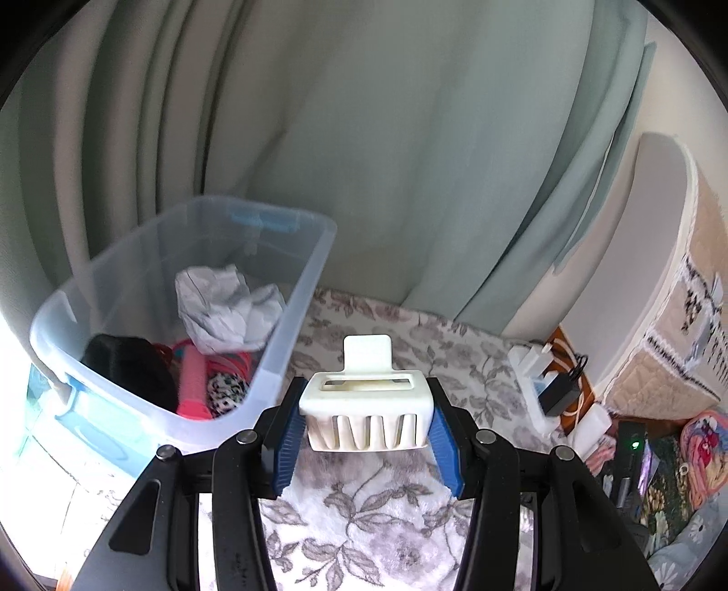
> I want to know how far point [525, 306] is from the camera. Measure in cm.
Point [525, 306] sits about 50.2 cm away.
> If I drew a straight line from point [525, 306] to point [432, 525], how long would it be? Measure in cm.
Looks like 44.9 cm.
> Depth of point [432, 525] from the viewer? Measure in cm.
Roughly 22.4 cm from the viewpoint.
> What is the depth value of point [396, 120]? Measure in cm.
Somewhere near 29.1 cm.
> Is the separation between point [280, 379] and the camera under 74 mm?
No
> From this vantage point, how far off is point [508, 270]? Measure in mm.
About 417 mm from the camera.
